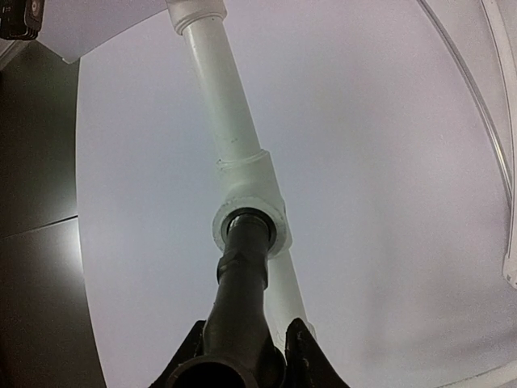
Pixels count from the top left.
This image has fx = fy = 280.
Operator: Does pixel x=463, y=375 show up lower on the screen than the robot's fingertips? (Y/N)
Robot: Y.
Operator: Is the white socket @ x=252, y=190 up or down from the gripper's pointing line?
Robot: Up.
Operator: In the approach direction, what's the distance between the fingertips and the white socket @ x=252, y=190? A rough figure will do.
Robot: 0.06 metres.
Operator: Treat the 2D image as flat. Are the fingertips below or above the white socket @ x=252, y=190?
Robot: Below.
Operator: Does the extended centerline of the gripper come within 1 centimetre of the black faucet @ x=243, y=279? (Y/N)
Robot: N.
